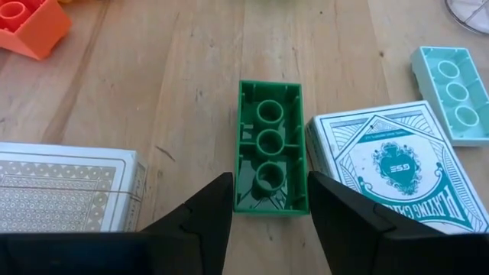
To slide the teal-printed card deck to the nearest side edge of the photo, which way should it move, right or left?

right

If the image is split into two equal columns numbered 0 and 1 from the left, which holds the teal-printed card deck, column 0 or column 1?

column 1

